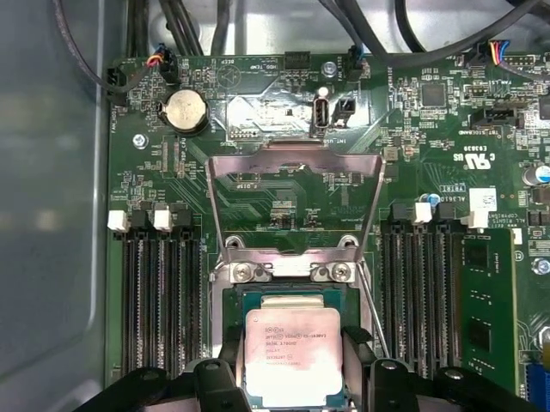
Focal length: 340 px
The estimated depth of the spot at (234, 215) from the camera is 17cm.
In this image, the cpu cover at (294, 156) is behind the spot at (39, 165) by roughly 4cm.
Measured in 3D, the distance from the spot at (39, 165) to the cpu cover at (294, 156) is 11cm.
